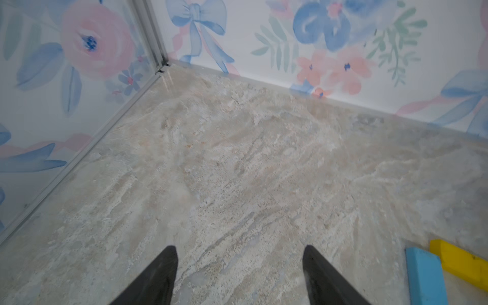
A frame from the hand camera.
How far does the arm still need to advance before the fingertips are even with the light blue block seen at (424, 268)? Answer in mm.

The remaining forward travel before the fingers are even with the light blue block seen at (424, 268) is 65 mm.

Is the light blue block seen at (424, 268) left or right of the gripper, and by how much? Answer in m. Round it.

Laterally, the light blue block seen at (424, 268) lies away from the gripper tips by 0.22 m to the right.

